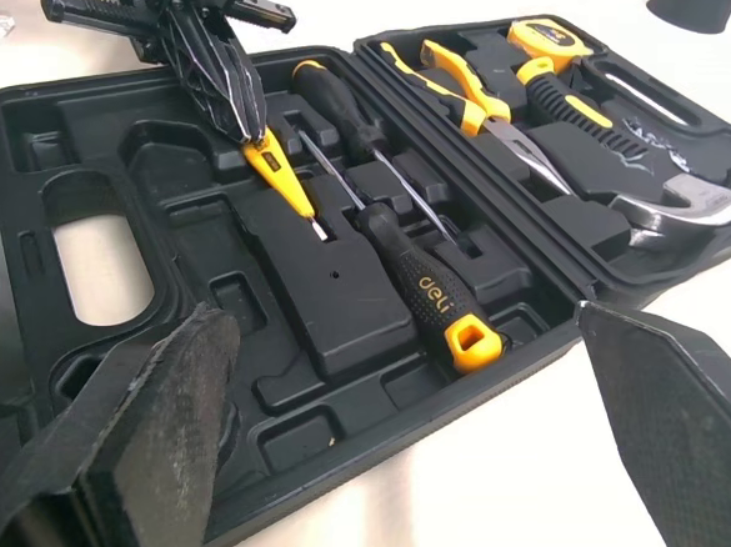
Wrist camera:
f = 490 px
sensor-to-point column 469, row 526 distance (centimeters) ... 15.4
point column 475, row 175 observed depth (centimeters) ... 23.4
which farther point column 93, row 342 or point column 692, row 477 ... point column 93, row 342
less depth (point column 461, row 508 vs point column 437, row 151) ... point column 461, row 508
